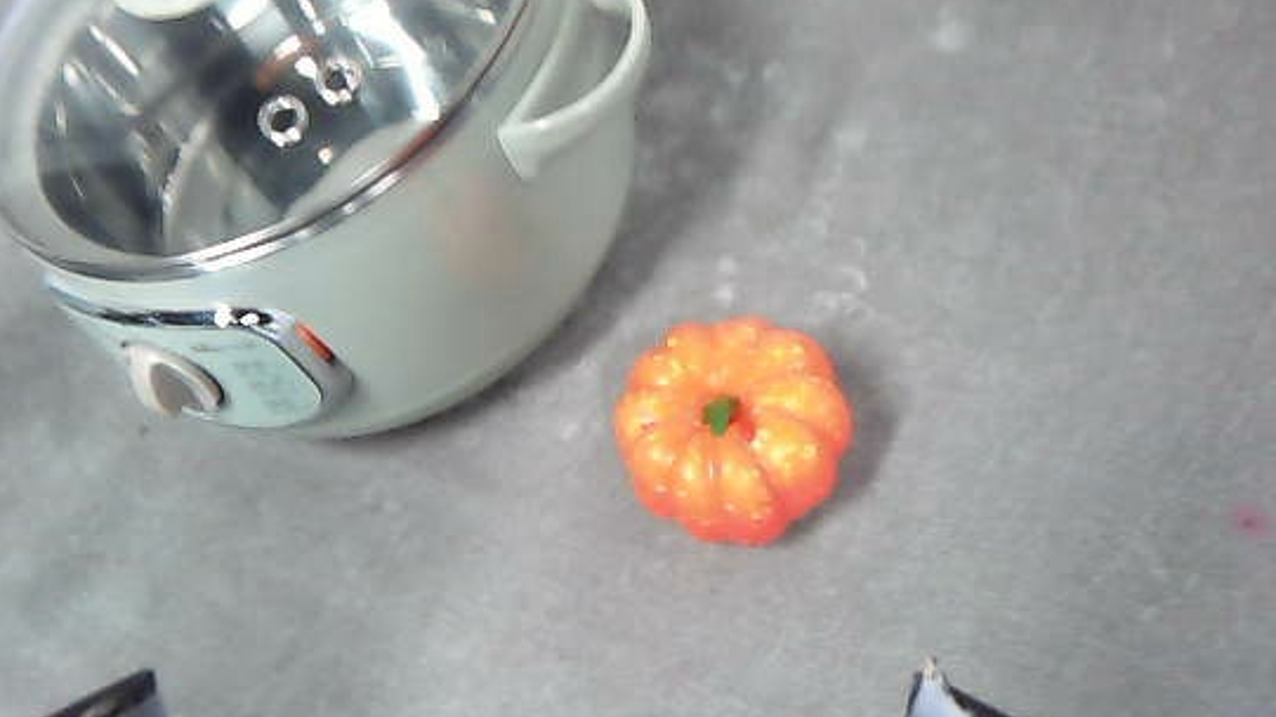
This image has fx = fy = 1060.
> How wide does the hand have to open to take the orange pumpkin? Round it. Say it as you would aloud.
three inches
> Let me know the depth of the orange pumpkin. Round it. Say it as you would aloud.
fourteen inches
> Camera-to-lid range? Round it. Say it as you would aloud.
twenty inches
